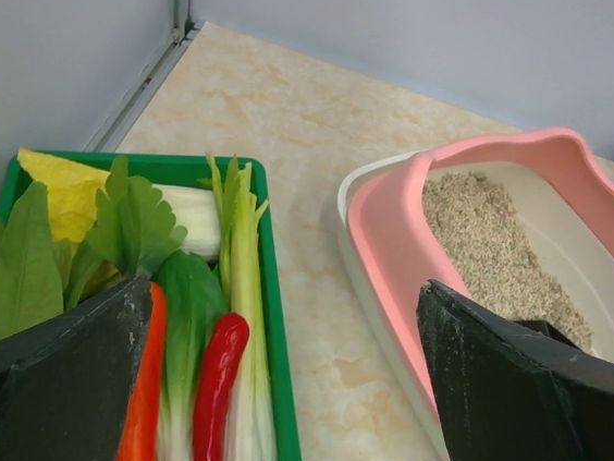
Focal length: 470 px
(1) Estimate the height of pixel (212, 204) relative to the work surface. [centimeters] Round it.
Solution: Roughly 8 centimeters.
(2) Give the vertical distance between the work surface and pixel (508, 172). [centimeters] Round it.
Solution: Roughly 6 centimeters.
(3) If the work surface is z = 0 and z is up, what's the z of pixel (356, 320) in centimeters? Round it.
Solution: Roughly 0 centimeters.
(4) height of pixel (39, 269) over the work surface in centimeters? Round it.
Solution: Roughly 13 centimeters.
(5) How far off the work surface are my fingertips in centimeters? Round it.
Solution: Roughly 30 centimeters.
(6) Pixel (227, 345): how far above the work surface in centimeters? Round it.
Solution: Roughly 9 centimeters.
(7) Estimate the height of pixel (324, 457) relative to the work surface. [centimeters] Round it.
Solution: Roughly 0 centimeters.
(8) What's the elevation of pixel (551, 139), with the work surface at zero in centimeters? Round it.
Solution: Roughly 15 centimeters.
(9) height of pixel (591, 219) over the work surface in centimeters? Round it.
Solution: Roughly 9 centimeters.
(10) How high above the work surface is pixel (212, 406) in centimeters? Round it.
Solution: Roughly 8 centimeters.
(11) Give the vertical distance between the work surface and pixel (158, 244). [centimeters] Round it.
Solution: Roughly 9 centimeters.
